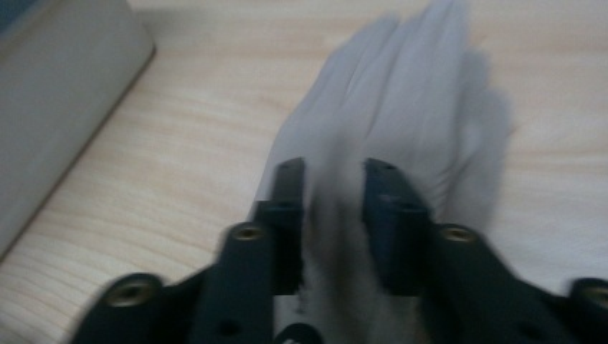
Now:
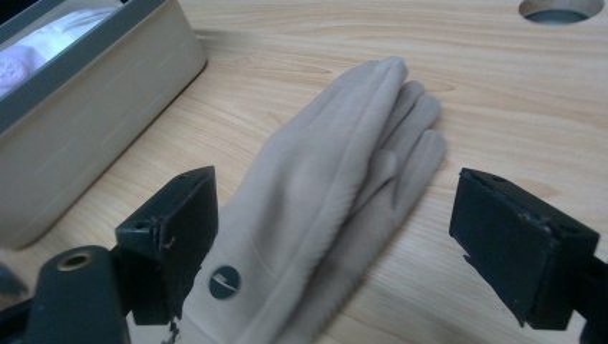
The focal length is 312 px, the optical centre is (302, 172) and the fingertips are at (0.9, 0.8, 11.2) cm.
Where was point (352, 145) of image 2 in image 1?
[429, 118]
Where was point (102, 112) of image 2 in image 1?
[22, 125]
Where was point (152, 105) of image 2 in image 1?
[94, 108]
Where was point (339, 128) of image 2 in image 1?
[404, 96]
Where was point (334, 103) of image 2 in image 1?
[371, 68]
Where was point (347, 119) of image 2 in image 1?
[413, 83]
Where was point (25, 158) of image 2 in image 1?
out of view
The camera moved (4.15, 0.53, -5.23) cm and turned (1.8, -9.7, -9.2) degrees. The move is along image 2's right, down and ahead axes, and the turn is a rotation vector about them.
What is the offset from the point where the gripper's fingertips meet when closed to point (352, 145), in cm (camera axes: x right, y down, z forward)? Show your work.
Match in image 1: (429, 118)
Lens distortion: small
Without the rotation = (429, 118) rotated by (-1.8, 9.7, 9.2) degrees = (502, 151)
Shift in x = 502 - 352 = 150 px
Pixels from centre = 502 - 302 = 200 px
Depth = (focal length · move right - pixels from centre · move ahead) / shift = (312 · 4.15 - 200 · (-5.23)) / 150 = (1294.8 - (-1046)) / 150 = 2340.8 / 150 = 15.6 cm
Right of the camera = (x - centre x) · depth / focal length = (352 - 302) · 15.6 / 312 = 2.5 cm
Down from the camera = (y - centre y) · depth / focal length = (145 - 172) · 15.6 / 312 = -1.3 cm
Offset = (right, down, depth) - fingertips = (2.5, -1.3, 15.6) - (0.9, 0.8, 11.2) = (1.6, -2.1, 4.4) cm
Between the fingers? no
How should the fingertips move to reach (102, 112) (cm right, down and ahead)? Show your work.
Match in image 1: (22, 125)
Lens distortion: small
Without the rotation = (22, 125) rotated by (-1.8, 9.7, 9.2) degrees = (115, 105)
Shift in x = 115 - 102 = 13 px
Pixels from centre = 115 - 302 = -187 px
Depth = (focal length · move right - pixels from centre · move ahead) / shift = (312 · 4.15 - (-187) · (-5.23)) / 13 = (1294.8 - 978.01) / 13 = 316.79 / 13 = 24.4 cm
Right of the camera = (x - centre x) · depth / focal length = (102 - 302) · 24.4 / 312 = -15.6 cm
Down from the camera = (y - centre y) · depth / focal length = (112 - 172) · 24.4 / 312 = -4.7 cm
Offset = (right, down, depth) - fingertips = (-15.6, -4.7, 24.4) - (0.9, 0.8, 11.2) = (-16.5, -5.5, 13.2) cm
Between the fingers? no
